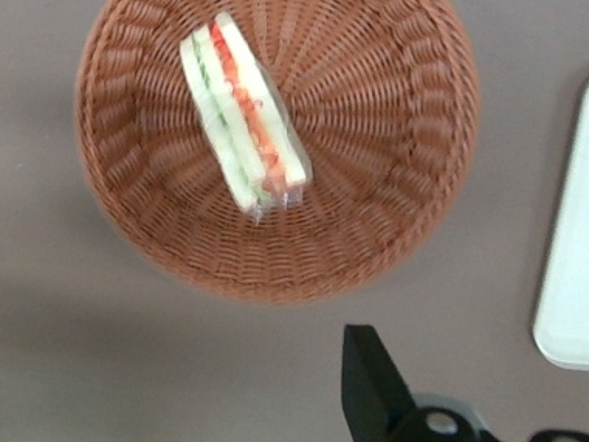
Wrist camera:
How far must I translate sideways so my jaws align with the basket at (396, 70)?
15 centimeters to the right.
Work out how far the gripper fingertips are from the sandwich at (245, 117).
About 24 centimeters from the sandwich at (245, 117).
Determine the axial distance between the fingertips and the basket at (396, 70).
I'd say 32 centimeters.
